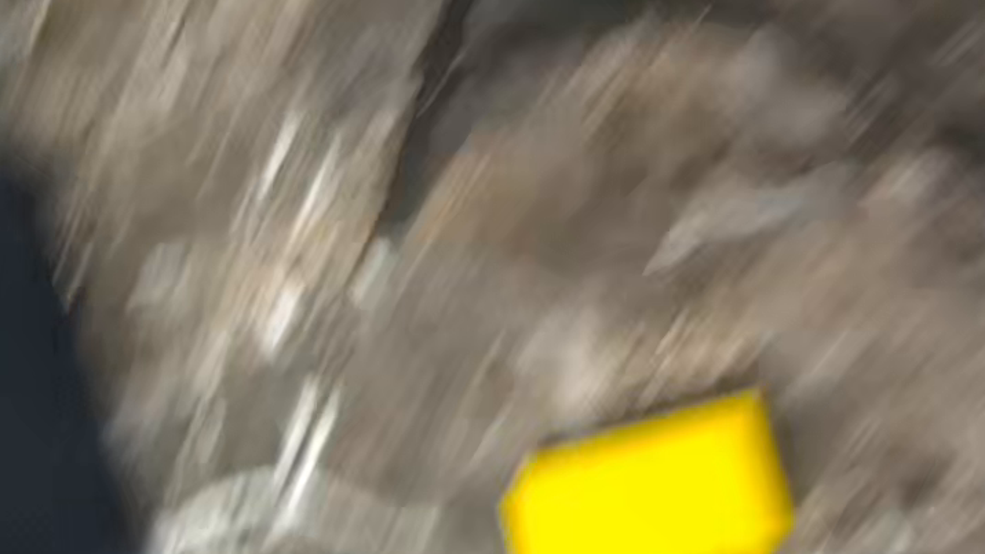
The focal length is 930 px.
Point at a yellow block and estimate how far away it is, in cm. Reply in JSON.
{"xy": [649, 507], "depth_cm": 21.1}
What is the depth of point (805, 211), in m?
0.23
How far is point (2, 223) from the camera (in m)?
0.29
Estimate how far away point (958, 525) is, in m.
0.20
